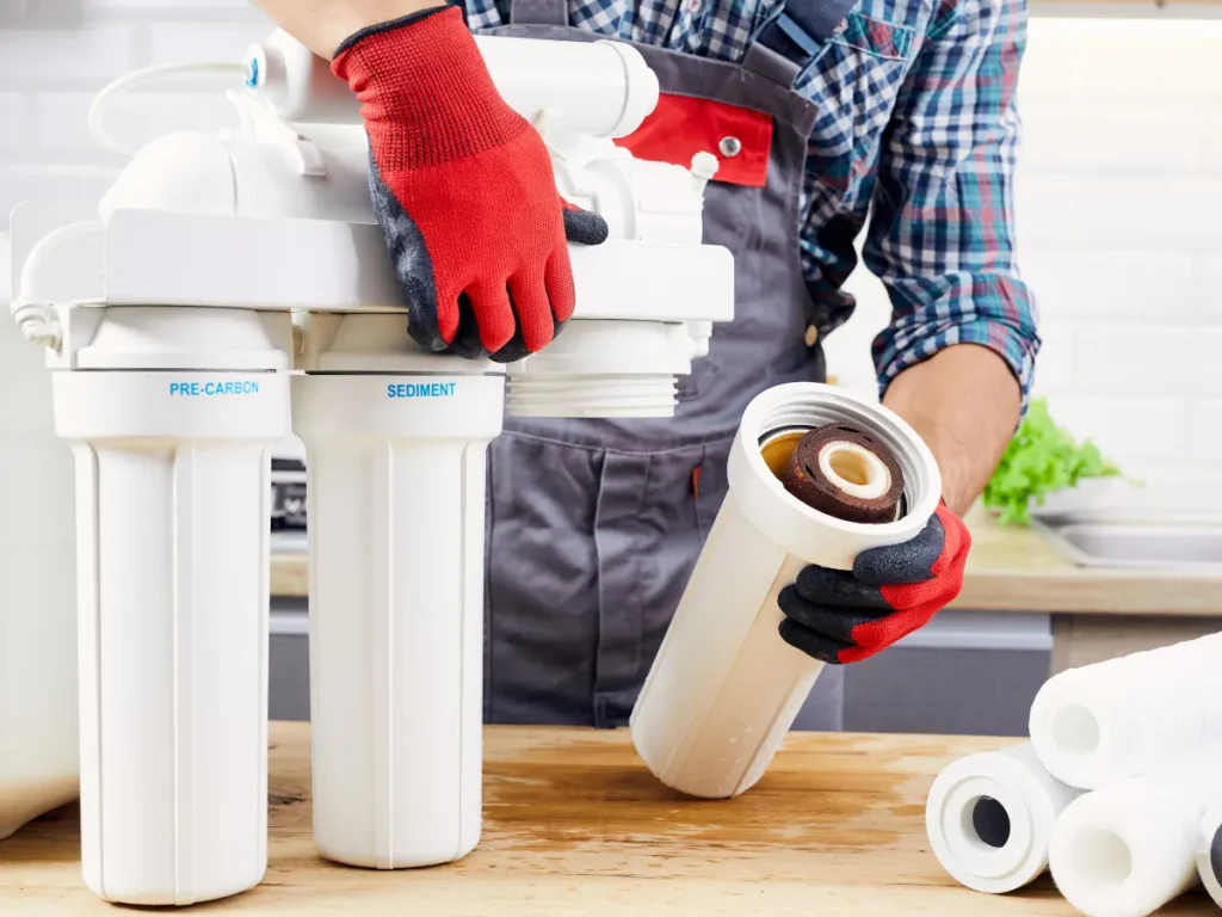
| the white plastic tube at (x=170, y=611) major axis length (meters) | 0.30 |
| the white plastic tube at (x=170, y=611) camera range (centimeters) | 104 |
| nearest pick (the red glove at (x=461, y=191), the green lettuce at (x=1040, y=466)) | red glove |
